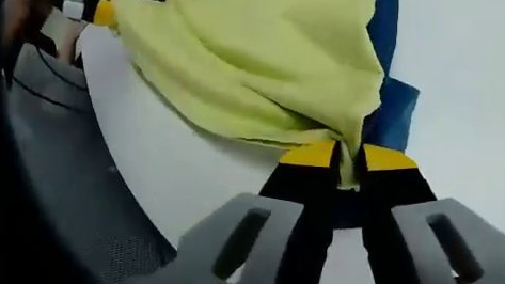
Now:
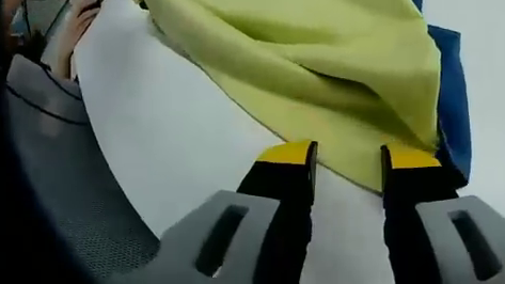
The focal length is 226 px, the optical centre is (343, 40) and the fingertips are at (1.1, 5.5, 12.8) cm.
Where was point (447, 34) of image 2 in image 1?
[407, 91]
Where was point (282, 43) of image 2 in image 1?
[255, 74]
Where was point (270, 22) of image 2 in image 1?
[246, 54]
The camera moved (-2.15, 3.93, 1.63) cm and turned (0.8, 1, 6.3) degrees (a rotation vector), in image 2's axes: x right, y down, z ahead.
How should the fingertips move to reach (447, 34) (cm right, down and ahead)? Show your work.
Same point in image 1: (407, 91)
Lens distortion: small
Without the rotation = (407, 91) rotated by (-0.8, -1, -6.3) degrees = (408, 87)
Shift in y = 87 - 34 = 53 px
Pixels from centre = 87 - 40 = 47 px
Depth = (focal length × move down - pixels from centre × move ahead) / shift = (226 × 3.93 - 47 × 1.63) / 53 = (888.18 - 76.61) / 53 = 811.57 / 53 = 15.3 cm
Right of the camera ≈ 7.7 cm
Down from the camera ≈ -0.4 cm
Offset = (right, down, depth) - fingertips = (7.7, -0.4, 15.3) - (1.1, 5.5, 12.8) = (6.6, -5.9, 2.5) cm
Between the fingers? no
